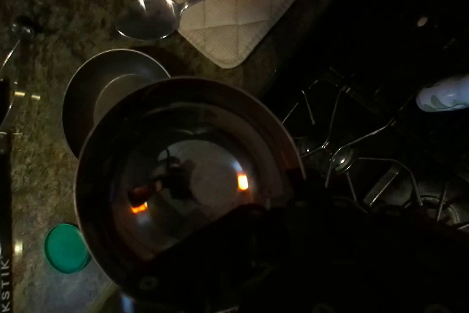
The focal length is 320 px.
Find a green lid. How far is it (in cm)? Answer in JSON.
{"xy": [66, 253], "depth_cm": 54.2}
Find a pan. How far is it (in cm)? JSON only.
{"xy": [120, 70], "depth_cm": 53.1}
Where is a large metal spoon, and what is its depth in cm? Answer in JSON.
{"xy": [147, 21], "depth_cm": 49.4}
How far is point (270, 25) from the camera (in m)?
0.47
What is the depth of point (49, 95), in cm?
55.5
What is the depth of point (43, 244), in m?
0.55
